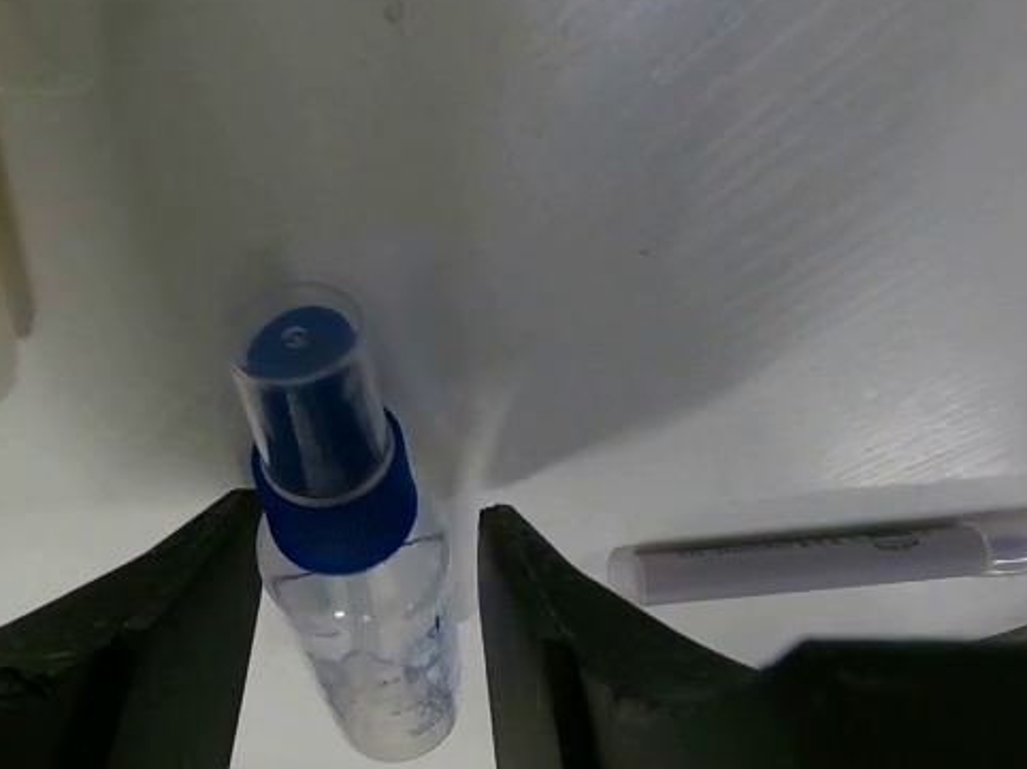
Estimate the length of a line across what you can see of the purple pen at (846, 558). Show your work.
True size ≈ 1.3 cm
Edges: (843, 526), (849, 586)
Size in the image = √((849 - 843)² + (586 - 526)²) = 60 px
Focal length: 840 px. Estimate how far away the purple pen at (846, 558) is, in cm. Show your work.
Depth = focal length × true size / size in the image = 840 × 1.3 / 60 = 18.2 cm
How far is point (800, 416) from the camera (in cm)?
14.8
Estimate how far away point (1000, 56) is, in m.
0.093
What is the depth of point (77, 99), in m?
0.090
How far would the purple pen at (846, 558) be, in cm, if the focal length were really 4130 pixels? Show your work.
Depth = focal length × true size / size in the image = 4130 × 1.3 / 60 = 89.5 cm
